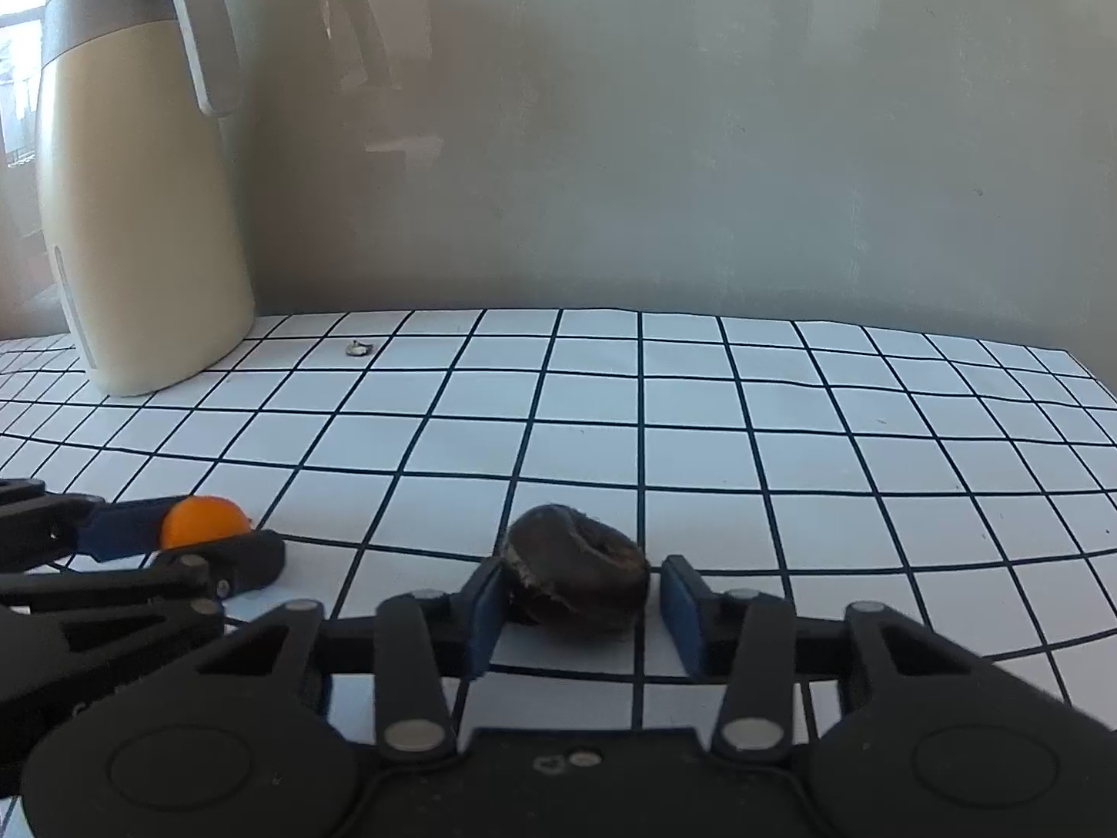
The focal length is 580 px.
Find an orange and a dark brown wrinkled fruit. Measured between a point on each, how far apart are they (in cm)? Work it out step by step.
Orange: pixel (204, 521), depth ≈ 16.9 cm
Dark brown wrinkled fruit: pixel (577, 575), depth ≈ 12.7 cm
Difference across the image ≈ 13.4 cm
Depth difference = 16.9 - 12.7 = 4.2 cm
Total distance = √(difference across the image² + depth difference²) = √(13.4² + 4.2²) = 14.0 cm
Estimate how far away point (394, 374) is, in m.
0.288
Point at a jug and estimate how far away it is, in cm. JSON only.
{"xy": [138, 221], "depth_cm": 22.7}
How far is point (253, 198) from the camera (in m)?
0.335
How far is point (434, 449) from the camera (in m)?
0.236
